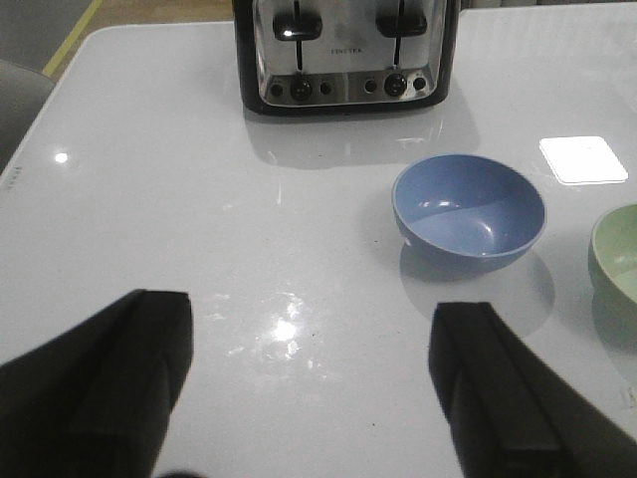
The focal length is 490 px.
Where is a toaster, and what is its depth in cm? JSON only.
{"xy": [313, 55], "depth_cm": 57.6}
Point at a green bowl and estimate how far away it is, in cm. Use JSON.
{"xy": [613, 238], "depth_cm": 43.6}
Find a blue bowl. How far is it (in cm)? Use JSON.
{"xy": [470, 213], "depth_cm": 49.7}
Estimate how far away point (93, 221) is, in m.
0.52
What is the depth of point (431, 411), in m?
0.37
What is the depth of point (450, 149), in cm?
58.7
